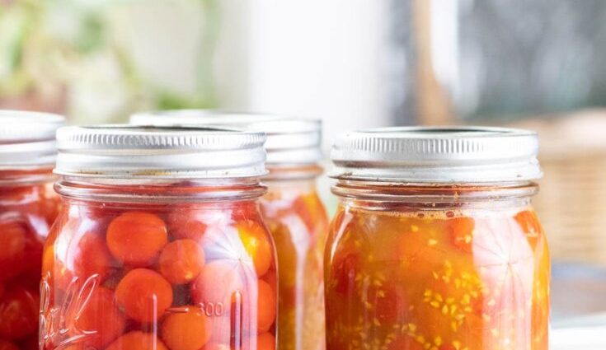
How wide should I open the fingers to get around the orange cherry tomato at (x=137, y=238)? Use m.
about 0.021 m
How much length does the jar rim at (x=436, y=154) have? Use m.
about 0.074 m
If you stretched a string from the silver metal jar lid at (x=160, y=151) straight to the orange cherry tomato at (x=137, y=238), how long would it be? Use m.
about 0.030 m
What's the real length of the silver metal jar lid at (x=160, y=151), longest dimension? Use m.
about 0.071 m
